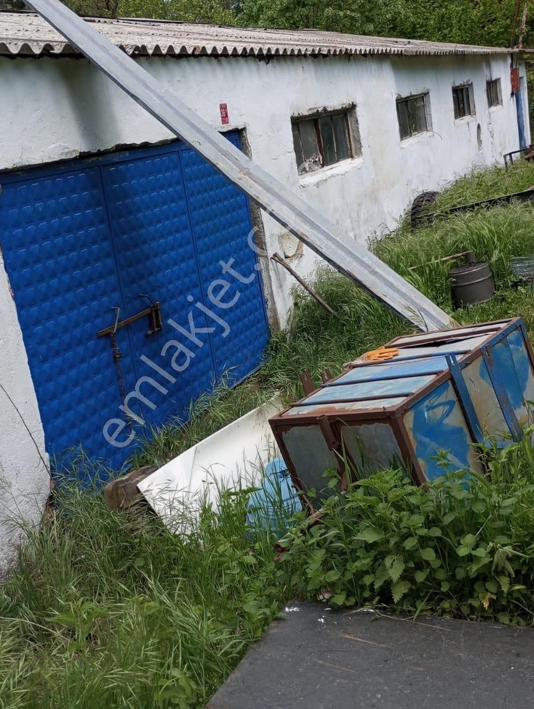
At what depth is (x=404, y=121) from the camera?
41.9 feet

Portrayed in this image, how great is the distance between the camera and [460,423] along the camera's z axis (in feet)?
13.1

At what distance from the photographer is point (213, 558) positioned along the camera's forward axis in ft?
12.6

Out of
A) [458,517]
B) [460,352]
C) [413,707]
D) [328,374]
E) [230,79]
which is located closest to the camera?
[413,707]

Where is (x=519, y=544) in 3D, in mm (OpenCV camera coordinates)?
(1056, 794, 3381)

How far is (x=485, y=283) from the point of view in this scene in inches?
306

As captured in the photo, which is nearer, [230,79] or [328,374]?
[328,374]

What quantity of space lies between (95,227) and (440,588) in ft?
10.9

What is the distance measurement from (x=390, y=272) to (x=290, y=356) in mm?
1809

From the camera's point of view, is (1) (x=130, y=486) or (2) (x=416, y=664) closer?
(2) (x=416, y=664)

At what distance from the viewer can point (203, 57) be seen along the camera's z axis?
6.81m

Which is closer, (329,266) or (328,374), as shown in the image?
(328,374)

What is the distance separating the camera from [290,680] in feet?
10.5

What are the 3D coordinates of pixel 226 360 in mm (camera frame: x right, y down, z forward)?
(-359, 50, 6901)

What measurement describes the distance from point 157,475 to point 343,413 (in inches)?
56.3

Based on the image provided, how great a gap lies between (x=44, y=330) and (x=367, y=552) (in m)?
2.51

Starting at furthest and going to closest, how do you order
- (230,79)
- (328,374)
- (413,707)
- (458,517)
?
(230,79), (328,374), (458,517), (413,707)

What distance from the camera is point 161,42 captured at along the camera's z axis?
6.57m

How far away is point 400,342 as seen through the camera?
5026 millimetres

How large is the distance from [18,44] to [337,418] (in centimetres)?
301

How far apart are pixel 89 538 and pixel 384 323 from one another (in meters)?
3.62

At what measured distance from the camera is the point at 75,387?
515cm

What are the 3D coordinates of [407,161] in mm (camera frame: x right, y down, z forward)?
(2181, -3018, 12166)
